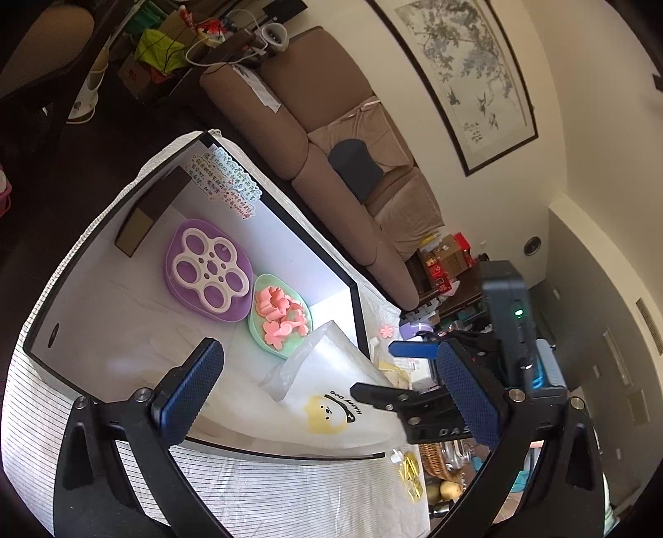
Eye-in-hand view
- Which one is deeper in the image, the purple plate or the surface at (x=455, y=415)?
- The purple plate.
